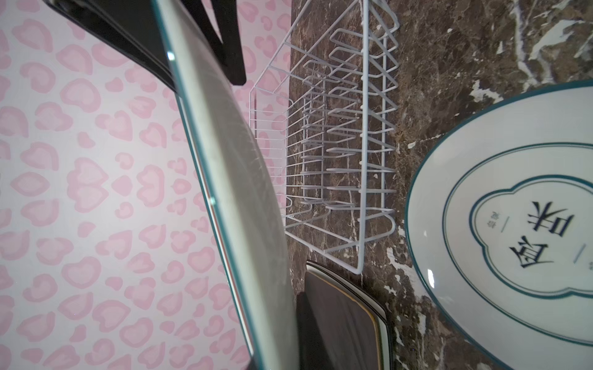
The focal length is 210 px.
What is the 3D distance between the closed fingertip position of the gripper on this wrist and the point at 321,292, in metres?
0.329

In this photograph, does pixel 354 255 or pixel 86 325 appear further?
pixel 86 325

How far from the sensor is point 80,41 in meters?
0.481

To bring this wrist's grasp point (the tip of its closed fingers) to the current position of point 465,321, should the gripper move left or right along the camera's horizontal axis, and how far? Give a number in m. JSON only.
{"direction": "right", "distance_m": 0.163}

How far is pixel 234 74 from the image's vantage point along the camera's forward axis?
0.401 ft

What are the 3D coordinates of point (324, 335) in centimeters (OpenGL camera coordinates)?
(6.4, -25.5, -37.3)

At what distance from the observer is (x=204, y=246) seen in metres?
0.598

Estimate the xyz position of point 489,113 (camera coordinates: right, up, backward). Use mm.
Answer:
(170, 56, -175)

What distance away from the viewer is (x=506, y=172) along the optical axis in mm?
178

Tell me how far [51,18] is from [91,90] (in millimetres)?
153

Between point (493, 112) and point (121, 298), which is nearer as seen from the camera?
point (493, 112)

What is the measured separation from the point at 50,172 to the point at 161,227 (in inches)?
10.09

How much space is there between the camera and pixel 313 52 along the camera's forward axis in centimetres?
50.8

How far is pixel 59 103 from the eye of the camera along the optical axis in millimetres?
473

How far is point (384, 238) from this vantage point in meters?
0.309

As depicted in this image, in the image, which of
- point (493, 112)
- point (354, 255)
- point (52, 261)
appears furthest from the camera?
point (52, 261)

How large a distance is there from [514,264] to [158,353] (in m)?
0.759

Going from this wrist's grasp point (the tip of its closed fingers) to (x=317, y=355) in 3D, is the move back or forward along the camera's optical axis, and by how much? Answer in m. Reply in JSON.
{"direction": "back", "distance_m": 0.033}

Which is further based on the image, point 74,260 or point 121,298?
point 121,298

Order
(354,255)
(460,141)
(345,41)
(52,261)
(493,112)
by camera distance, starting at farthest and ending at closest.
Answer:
(52,261)
(345,41)
(354,255)
(460,141)
(493,112)

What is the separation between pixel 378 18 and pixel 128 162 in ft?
2.000

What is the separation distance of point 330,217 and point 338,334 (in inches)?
7.54

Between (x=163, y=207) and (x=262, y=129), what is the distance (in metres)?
0.347

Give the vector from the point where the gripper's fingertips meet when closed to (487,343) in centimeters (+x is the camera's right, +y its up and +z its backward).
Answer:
(16.9, -7.5, -8.1)

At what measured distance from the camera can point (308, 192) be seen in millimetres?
519

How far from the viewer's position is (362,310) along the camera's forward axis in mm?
288

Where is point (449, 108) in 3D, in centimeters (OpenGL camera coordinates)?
(18.0, 8.0, -23.2)
